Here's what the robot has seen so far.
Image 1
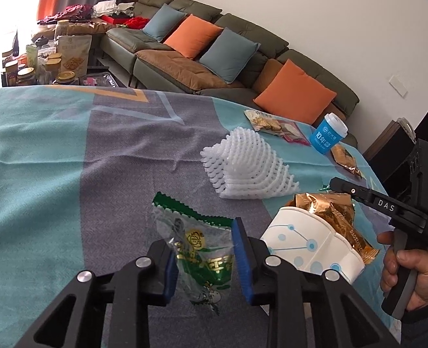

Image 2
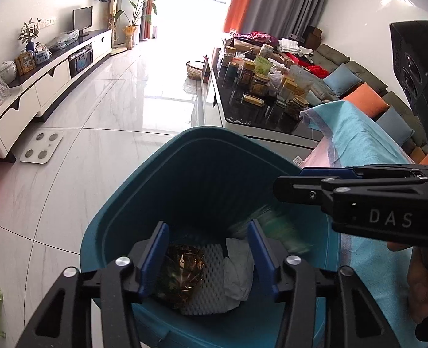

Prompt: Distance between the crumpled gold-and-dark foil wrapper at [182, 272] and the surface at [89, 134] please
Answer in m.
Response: 1.161 meters

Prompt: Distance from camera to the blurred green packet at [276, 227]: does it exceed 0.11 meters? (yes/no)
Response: yes

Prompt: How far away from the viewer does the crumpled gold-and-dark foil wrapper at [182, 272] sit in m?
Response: 0.230 meters

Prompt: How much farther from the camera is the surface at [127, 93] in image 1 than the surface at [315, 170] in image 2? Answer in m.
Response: 0.078 meters

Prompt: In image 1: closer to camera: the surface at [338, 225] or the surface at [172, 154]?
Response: the surface at [338, 225]

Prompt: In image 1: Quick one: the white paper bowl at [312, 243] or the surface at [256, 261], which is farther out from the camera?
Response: the white paper bowl at [312, 243]

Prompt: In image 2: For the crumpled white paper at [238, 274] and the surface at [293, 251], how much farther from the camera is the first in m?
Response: 0.040 meters

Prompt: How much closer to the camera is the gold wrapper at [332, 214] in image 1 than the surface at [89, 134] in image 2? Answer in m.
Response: 0.873 meters

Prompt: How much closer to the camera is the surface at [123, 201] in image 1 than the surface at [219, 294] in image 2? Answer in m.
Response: 0.090 meters

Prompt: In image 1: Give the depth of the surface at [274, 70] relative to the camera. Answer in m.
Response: 1.298 meters

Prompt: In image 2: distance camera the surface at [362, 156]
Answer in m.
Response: 0.185 meters

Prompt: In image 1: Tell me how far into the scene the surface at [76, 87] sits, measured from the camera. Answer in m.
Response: 0.188 meters

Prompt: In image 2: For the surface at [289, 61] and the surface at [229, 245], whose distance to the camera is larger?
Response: the surface at [289, 61]

